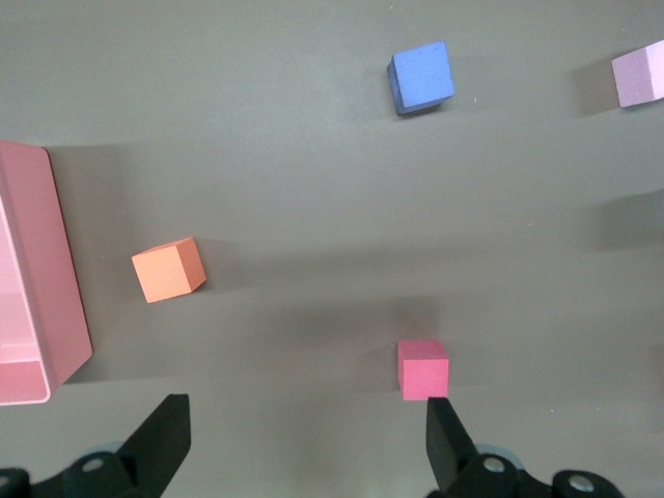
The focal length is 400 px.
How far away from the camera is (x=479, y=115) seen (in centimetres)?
50.9

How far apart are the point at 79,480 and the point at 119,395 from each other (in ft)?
1.94

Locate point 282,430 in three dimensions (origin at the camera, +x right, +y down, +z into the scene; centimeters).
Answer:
(-8.0, 26.8, 60.9)

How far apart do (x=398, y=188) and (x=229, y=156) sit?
0.739 ft

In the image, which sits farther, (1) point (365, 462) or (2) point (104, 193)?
(1) point (365, 462)

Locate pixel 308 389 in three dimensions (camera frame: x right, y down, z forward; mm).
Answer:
(-39, 201, 594)

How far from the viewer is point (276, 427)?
0.61 meters

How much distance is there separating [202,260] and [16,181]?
22.8 cm

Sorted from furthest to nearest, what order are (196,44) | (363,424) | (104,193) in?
(363,424) > (104,193) > (196,44)

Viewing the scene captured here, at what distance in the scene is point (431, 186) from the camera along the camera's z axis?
0.53m

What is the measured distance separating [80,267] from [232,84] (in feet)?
1.08

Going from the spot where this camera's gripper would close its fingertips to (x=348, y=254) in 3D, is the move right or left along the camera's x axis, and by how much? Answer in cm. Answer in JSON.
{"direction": "right", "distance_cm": 2.8}

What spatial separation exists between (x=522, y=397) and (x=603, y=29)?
50.0 centimetres

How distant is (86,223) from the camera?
1.791 ft

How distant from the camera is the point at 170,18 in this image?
491 millimetres

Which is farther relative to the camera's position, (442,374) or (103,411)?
(103,411)

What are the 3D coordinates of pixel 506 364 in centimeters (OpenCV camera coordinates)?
(24.9, 16.1, 58.1)

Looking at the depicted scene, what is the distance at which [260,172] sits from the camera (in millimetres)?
528

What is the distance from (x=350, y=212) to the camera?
0.54 meters

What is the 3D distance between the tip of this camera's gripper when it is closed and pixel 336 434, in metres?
0.49

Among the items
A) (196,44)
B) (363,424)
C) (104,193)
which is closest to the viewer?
(196,44)

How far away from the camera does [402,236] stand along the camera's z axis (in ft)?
1.78

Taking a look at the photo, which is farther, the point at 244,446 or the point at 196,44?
the point at 244,446

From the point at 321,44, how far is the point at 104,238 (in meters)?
0.39

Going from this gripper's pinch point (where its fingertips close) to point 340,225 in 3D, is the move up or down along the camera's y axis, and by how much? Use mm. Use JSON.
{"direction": "up", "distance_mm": 100}

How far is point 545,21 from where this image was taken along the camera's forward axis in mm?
484

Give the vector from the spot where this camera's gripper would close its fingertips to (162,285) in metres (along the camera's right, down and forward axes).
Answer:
(-0.205, -0.022, 0.334)
